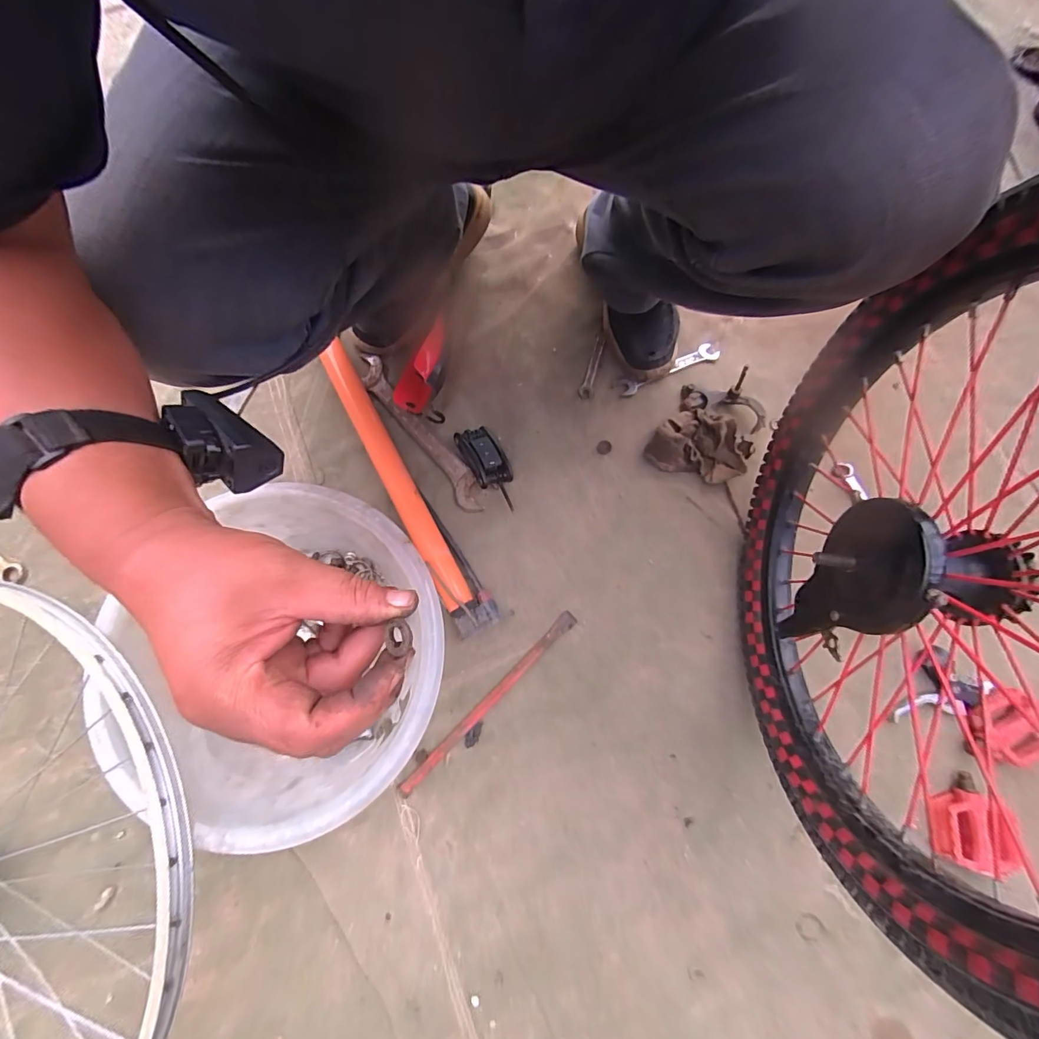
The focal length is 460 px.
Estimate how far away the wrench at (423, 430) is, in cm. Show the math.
Edge pixels: (360, 357), (482, 510)
True size across the line of sight ≈ 26.6 cm
Size in pixels = √((482 - 360)² + (510 - 357)²) = 196 px
Distance = focal length · true size / size in pixels = 460 · 26.6 / 196 = 62.4 cm
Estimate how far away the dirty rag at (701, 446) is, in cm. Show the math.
Edge pixels: (643, 451), (742, 452)
True size across the line of sight ≈ 13.1 cm
Size in pixels = √((742 - 643)² + (452 - 451)²) = 99 px
Distance = focal length · true size / size in pixels = 460 · 13.1 / 99 = 60.9 cm
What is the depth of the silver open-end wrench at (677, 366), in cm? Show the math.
Edge pixels: (622, 390), (719, 349)
True size across the line of sight ≈ 15.0 cm
Size in pixels = √((719 - 622)² + (390 - 349)²) = 105 px
Distance = focal length · true size / size in pixels = 460 · 15.0 / 105 = 65.7 cm
